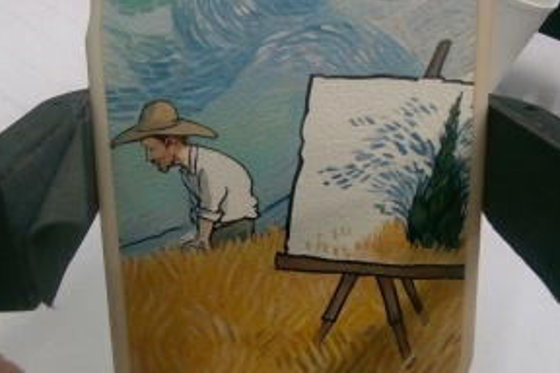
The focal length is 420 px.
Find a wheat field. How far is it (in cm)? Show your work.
Location: (224, 311)
Edges: (125, 301), (461, 301)
Size in pixels = 461 - 125 = 336 px
Actual size ≈ 6.9 cm
Distance from the camera = focal length * actual size / size in pixels = 420 * 6.9 / 336 = 8.6 cm
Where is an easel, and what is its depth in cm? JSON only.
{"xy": [350, 271], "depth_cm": 8.4}
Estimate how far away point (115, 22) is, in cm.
7.8
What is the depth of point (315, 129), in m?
0.081
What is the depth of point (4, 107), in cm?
25.4
